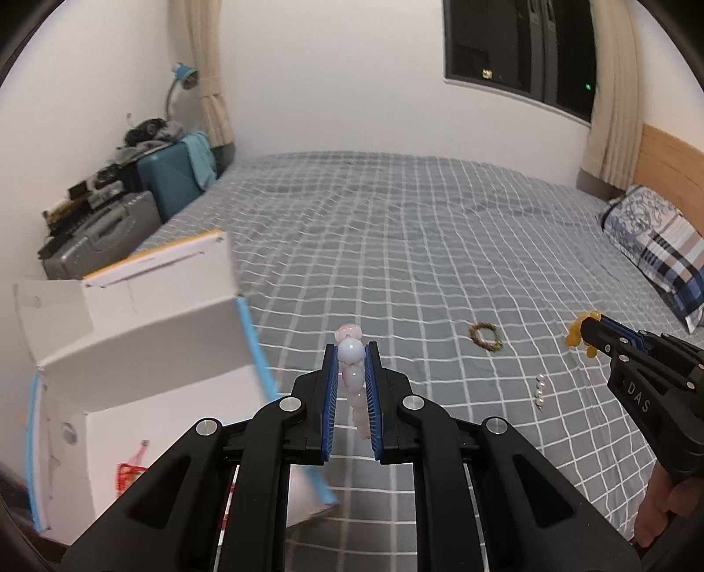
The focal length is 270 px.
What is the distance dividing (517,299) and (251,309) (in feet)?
1.595

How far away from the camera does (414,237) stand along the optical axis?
656 mm

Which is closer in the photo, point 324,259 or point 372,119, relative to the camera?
point 324,259

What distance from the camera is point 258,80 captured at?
876 millimetres

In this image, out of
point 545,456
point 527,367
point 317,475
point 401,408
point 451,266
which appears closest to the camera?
point 401,408

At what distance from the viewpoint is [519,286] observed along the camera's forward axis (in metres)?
0.488

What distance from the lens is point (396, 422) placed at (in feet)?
0.241

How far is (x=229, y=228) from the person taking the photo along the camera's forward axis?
2.279ft

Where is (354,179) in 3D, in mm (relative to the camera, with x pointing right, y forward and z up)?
(14, 918, 395)

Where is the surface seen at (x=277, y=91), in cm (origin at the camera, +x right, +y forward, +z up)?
(-31.7, 91.6, 85.8)

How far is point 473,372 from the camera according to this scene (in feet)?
1.081

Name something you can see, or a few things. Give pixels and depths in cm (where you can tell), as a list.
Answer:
- braided brown bracelet (486,337)
- pillow (660,250)
- grey checked cover (395,247): 61.6 cm

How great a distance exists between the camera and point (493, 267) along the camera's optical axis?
21.48 inches

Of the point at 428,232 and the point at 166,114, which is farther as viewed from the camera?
the point at 166,114

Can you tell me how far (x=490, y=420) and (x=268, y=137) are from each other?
4.264 feet

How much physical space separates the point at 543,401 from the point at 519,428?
0.058 metres

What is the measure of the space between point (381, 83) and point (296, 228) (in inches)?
29.69

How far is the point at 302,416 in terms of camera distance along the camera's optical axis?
0.074m
